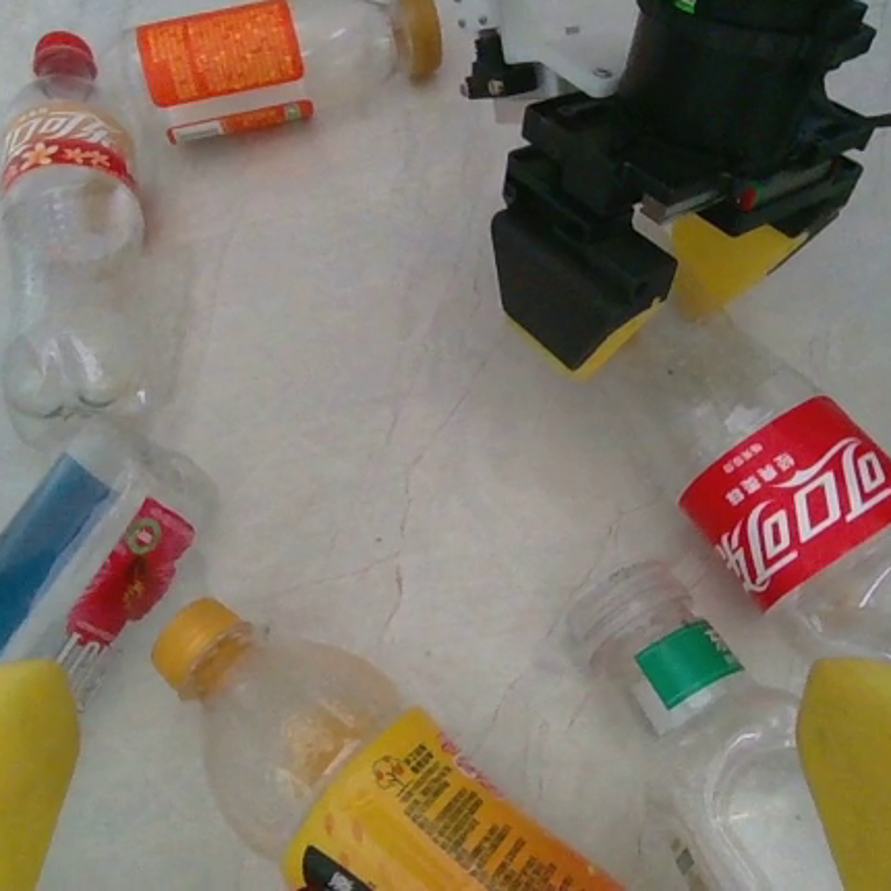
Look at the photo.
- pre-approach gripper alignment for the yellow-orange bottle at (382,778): Left: 1.4 cm / down: 12.3 cm
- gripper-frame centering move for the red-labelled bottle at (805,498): Right: 11.6 cm / down: 6.6 cm
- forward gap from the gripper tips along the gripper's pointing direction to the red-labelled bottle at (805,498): 14.4 cm
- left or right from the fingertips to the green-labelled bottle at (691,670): Right
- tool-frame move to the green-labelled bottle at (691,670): Right: 7.8 cm / down: 10.9 cm / forward: 11.5 cm
